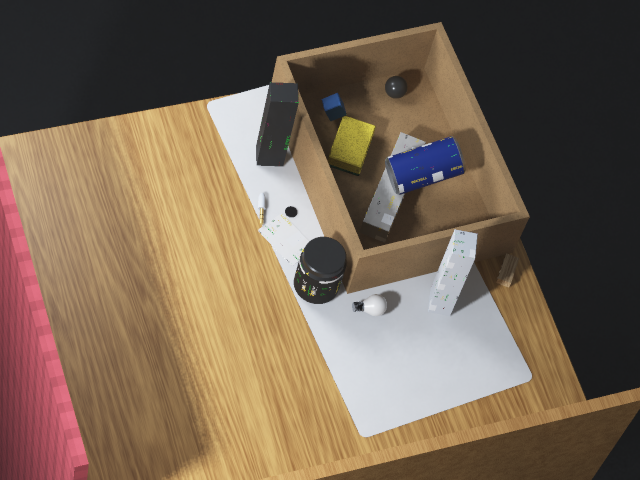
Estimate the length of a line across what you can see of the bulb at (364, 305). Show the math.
Physical size: about 5.5 cm
Edges: (352, 305), (386, 305)
Size in pixels = 386 - 352 = 34 px
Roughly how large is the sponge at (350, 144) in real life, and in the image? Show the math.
Physical size: about 9.5 cm
Edges: (342, 170), (359, 120)
Size in pixels = sqrt((359 - 342)^2 + (170 - 120)^2) = 53 px
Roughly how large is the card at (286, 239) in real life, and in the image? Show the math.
Physical size: about 7.5 cm
Edges: (270, 222), (300, 253)
Size in pixels = sqrt((300 - 270)^2 + (253 - 222)^2) = 43 px
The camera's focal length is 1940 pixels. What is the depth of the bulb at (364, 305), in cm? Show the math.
Distance from the camera = focal length * physical size / size in pixels = 1940 * 5.5 / 34 = 313.8 cm
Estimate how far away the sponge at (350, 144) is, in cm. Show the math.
Distance from the camera = focal length * physical size / size in pixels = 1940 * 9.5 / 53 = 347.7 cm
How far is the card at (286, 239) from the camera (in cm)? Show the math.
Distance from the camera = focal length * physical size / size in pixels = 1940 * 7.5 / 43 = 338.4 cm
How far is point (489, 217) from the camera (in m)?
3.289
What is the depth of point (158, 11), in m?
4.410
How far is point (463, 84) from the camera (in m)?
3.274
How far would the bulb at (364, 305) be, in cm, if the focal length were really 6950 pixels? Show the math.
Distance from the camera = focal length * physical size / size in pixels = 6950 * 5.5 / 34 = 1124.3 cm
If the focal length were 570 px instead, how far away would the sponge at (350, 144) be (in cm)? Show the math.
Distance from the camera = focal length * physical size / size in pixels = 570 * 9.5 / 53 = 102.2 cm
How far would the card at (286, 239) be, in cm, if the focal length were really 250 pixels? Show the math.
Distance from the camera = focal length * physical size / size in pixels = 250 * 7.5 / 43 = 43.6 cm
